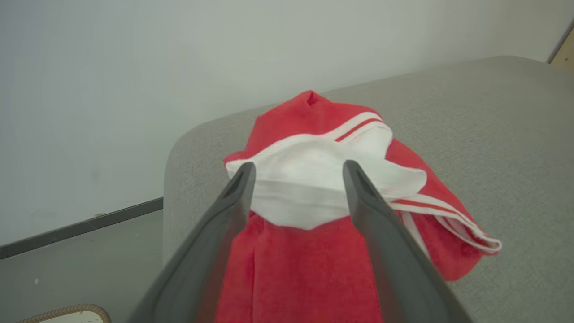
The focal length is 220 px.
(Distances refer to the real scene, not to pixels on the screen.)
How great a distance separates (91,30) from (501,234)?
598 mm

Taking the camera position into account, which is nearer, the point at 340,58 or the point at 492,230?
the point at 492,230

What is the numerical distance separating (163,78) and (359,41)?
41.2cm

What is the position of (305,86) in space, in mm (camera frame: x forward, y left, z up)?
(521, -42, 214)

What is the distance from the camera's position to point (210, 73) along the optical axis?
1.439 ft

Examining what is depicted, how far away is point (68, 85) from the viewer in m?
0.375

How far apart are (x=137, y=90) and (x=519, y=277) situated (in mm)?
594

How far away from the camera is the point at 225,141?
0.877 ft

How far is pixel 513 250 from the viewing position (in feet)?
0.607

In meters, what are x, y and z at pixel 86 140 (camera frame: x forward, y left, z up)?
(0.458, 0.431, 0.079)

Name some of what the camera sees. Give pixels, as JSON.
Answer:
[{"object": "clothing", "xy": [314, 269]}]

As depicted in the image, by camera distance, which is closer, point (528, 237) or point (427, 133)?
point (528, 237)

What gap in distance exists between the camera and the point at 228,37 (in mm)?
401

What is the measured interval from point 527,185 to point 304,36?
42.5 centimetres

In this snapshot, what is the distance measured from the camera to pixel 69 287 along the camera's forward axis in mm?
478

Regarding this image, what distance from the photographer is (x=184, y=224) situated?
21.6 cm

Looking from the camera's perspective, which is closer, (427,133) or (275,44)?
(427,133)

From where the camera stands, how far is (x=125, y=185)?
1.896 ft
